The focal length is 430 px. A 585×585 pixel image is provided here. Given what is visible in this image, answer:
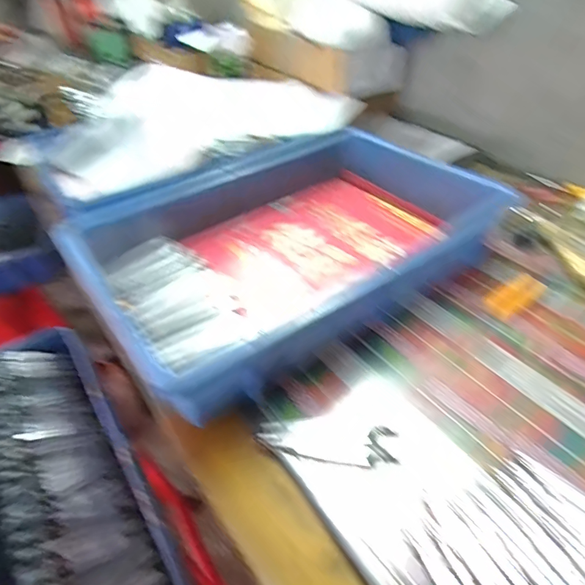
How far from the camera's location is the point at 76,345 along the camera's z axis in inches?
24.22

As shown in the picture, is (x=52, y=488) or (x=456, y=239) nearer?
(x=52, y=488)

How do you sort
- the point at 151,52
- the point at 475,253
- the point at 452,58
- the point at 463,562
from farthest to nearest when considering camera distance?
1. the point at 151,52
2. the point at 452,58
3. the point at 475,253
4. the point at 463,562

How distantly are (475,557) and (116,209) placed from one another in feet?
1.565

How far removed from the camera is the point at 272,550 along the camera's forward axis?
29.0 cm

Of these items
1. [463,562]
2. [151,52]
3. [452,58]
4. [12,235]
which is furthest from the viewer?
[151,52]

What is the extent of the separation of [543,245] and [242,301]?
362 mm

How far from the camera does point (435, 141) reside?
70.0cm

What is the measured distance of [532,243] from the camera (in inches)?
20.29

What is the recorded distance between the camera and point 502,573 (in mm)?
264

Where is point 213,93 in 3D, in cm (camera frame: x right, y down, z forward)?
(-16.6, -41.8, 91.0)

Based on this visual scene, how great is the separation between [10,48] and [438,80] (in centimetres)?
149.6

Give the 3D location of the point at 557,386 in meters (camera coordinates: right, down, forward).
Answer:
(0.233, 0.082, 0.380)

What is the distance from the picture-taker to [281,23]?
795mm

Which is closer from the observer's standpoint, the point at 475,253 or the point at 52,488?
the point at 52,488

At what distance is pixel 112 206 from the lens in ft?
1.655

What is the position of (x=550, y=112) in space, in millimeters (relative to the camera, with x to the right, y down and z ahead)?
(386, -270, 646)

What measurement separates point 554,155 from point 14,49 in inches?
67.52

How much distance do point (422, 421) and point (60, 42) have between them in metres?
2.162

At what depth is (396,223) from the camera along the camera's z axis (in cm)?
60.2

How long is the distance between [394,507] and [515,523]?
0.077 m

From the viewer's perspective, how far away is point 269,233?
1.891 ft

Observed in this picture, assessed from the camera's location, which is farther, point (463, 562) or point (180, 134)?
point (180, 134)
